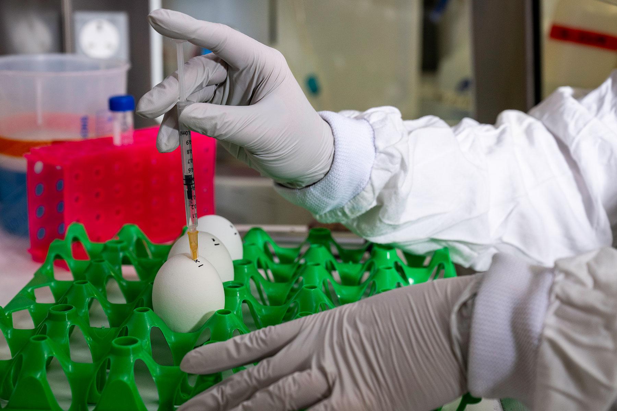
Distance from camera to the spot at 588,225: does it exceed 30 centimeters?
yes
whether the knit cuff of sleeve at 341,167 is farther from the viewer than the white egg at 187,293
yes
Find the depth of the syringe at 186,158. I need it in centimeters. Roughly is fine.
~57 centimeters
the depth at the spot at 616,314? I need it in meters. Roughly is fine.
~0.44 meters
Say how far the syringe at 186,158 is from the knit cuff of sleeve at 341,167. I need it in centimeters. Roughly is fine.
~11 centimeters
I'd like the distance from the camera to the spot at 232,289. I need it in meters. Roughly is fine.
~0.55 meters
